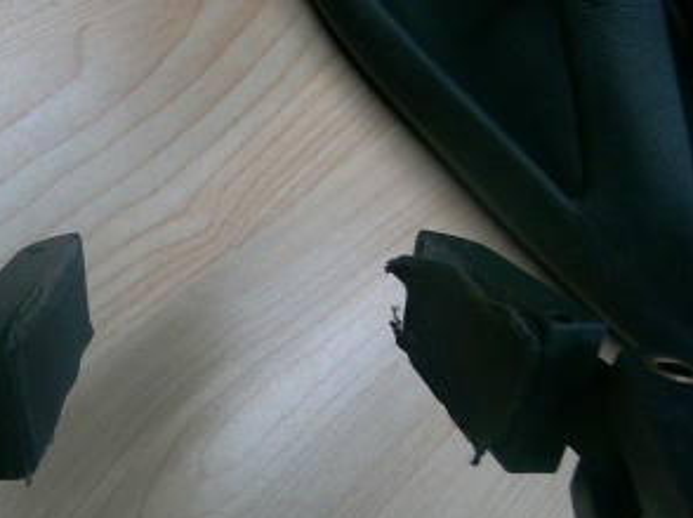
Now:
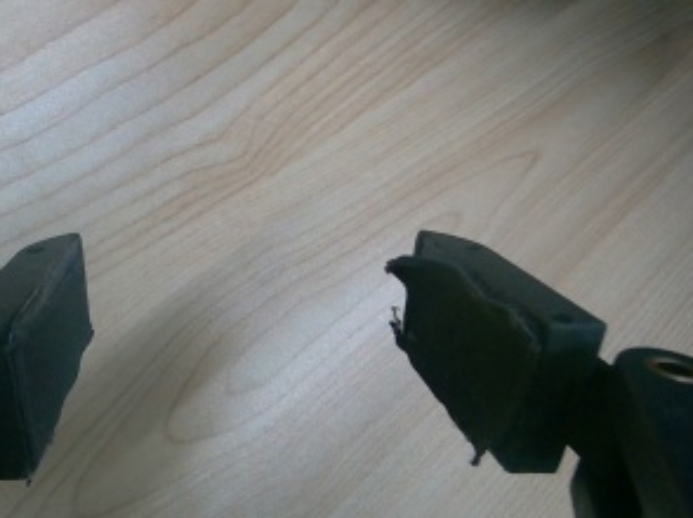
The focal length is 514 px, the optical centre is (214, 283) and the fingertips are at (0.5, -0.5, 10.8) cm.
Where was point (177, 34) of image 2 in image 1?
[136, 107]
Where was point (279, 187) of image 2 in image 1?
[246, 258]
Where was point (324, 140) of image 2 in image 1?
[291, 204]
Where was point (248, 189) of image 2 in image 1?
[214, 264]
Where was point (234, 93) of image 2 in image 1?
[197, 163]
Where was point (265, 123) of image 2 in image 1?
[229, 192]
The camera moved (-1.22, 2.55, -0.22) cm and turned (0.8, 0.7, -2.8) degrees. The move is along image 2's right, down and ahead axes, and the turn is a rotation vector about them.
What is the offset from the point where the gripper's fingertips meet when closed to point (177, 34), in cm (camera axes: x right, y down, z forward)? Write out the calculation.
In image 1: (136, 107)
Lens distortion: small
Without the rotation = (136, 107) rotated by (-0.8, -0.7, 2.8) degrees = (138, 111)
Shift in y = 111 - 34 = 77 px
Pixels from centre = 111 - 283 = -172 px
Depth = (focal length · move down - pixels from centre · move ahead) / shift = (514 · 2.55 - (-172) · (-0.22)) / 77 = (1310.7 - 37.84) / 77 = 1272.86 / 77 = 16.5 cm
Right of the camera = (x - centre x) · depth / focal length = (177 - 214) · 16.5 / 514 = -1.2 cm
Down from the camera = (y - centre y) · depth / focal length = (34 - 283) · 16.5 / 514 = -8.0 cm
From the fingertips = (right, down, depth) - fingertips = (-1.2, -8.0, 16.5) - (0.5, -0.5, 10.8) = (-1.7, -7.5, 5.7) cm
Between the fingers? no
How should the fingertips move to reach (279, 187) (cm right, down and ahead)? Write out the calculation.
In image 1: (246, 258)
Lens distortion: small
Without the rotation = (246, 258) rotated by (-0.8, -0.7, 2.8) degrees = (241, 267)
Shift in y = 267 - 187 = 80 px
Pixels from centre = 267 - 283 = -16 px
Depth = (focal length · move down - pixels from centre · move ahead) / shift = (514 · 2.55 - (-16) · (-0.22)) / 80 = (1310.7 - 3.52) / 80 = 1307.18 / 80 = 16.3 cm
Right of the camera = (x - centre x) · depth / focal length = (279 - 214) · 16.3 / 514 = 2.1 cm
Down from the camera = (y - centre y) · depth / focal length = (187 - 283) · 16.3 / 514 = -3.0 cm
From the fingertips = (right, down, depth) - fingertips = (2.1, -3.0, 16.3) - (0.5, -0.5, 10.8) = (1.6, -2.5, 5.5) cm
Between the fingers? no
